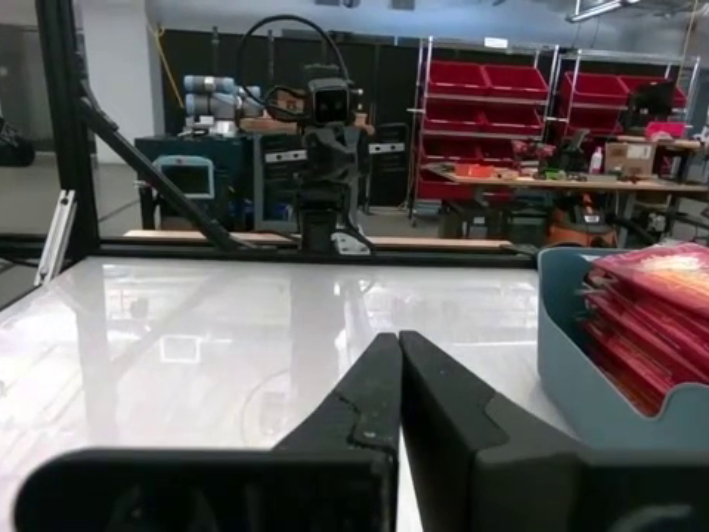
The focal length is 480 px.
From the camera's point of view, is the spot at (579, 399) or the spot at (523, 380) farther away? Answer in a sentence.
That would be the spot at (523, 380).
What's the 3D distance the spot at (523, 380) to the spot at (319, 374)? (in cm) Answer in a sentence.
It comes to 19.1 cm.
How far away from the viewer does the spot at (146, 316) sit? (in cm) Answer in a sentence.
That's 53.1 cm.
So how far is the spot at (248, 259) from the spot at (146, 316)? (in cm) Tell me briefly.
Around 22.2 cm.
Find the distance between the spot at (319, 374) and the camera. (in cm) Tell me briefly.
43.9 cm, roughly.
